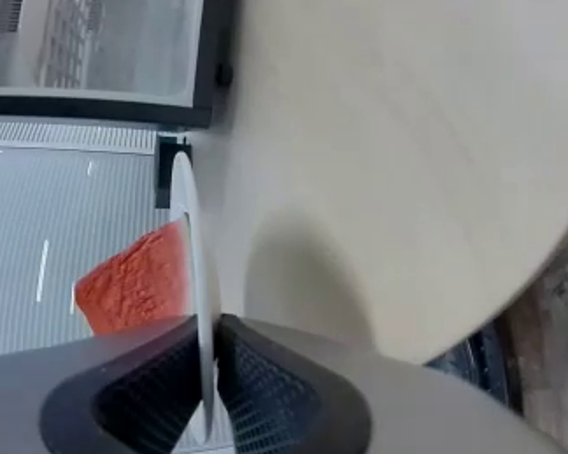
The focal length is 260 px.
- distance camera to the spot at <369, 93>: 116 mm.
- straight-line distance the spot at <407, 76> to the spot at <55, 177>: 1124 mm.
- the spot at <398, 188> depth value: 108 mm.
